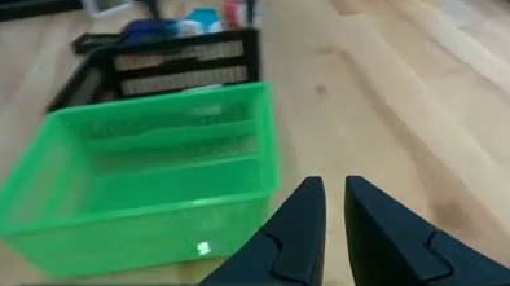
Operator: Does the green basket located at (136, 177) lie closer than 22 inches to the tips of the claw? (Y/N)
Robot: Y
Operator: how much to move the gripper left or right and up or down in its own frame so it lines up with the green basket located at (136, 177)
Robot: left 5.2 inches, down 3.4 inches
